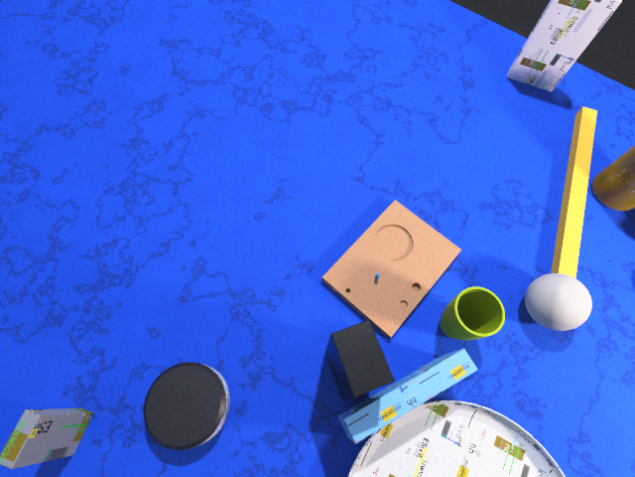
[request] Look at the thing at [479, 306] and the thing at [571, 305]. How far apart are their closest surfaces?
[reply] 6 cm.
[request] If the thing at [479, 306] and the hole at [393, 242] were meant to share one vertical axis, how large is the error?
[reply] 13 cm.
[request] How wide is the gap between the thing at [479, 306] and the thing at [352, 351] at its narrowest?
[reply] 10 cm.
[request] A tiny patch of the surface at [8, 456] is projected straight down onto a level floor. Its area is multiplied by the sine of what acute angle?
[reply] 90 degrees.
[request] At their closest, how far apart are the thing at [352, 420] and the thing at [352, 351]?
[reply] 1 cm.
